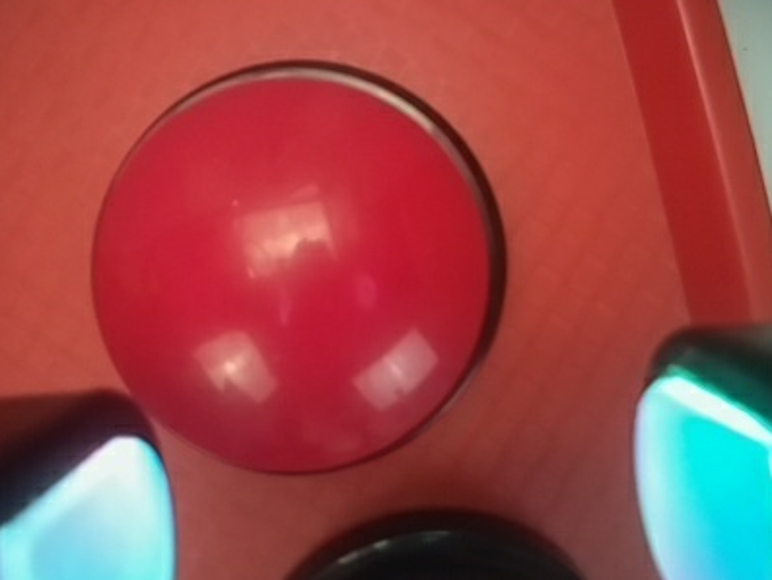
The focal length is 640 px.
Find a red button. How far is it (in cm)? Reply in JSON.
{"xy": [296, 273], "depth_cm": 10.9}
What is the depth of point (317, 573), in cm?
13.5
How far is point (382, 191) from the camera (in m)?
0.112
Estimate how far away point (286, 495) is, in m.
0.145
